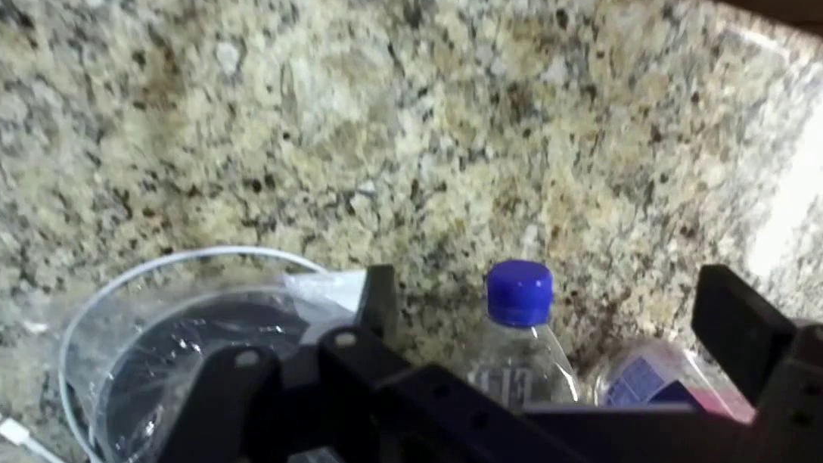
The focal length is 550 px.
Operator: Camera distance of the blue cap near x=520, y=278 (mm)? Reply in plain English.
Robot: The blue cap near x=520, y=278 has a depth from the camera of 247mm.
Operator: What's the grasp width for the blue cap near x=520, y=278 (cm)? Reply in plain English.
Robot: Side to side, the width of the blue cap near x=520, y=278 is about 2.9cm.
